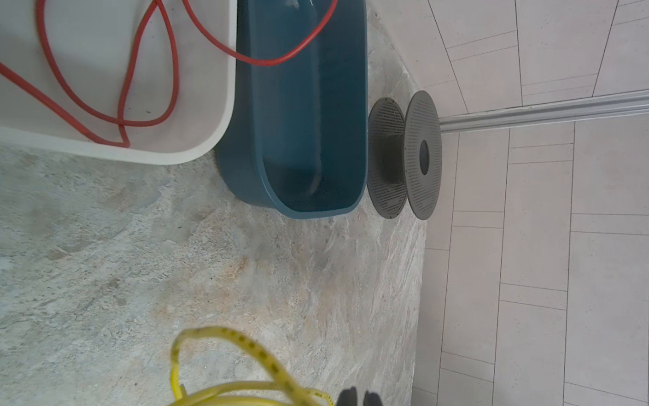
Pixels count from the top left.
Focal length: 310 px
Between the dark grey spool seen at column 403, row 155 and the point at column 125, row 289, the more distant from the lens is the dark grey spool seen at column 403, row 155.
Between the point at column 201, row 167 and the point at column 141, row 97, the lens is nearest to the point at column 141, row 97.
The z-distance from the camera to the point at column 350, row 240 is 452 mm.
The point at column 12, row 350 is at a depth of 174 mm.
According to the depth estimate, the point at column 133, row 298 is 221 mm from the camera.
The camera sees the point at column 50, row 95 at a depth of 189 mm.
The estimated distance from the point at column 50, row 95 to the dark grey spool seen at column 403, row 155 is 366 mm.
